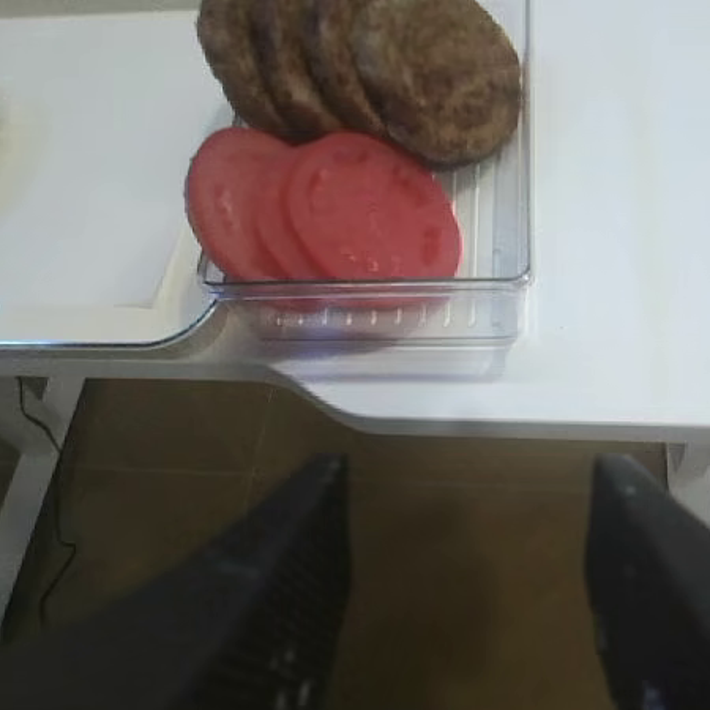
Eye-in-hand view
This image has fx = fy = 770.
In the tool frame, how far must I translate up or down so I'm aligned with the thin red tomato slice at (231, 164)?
up: 2.4 cm

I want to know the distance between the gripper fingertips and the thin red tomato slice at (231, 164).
23.8 cm

